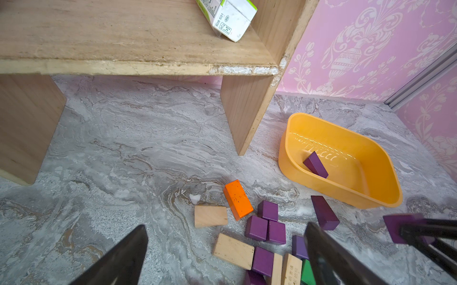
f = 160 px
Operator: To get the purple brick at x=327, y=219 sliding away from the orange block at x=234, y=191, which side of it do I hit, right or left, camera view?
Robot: left
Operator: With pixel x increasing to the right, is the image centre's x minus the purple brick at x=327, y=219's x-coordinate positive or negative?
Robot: negative
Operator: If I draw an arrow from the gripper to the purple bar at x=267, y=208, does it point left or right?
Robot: right
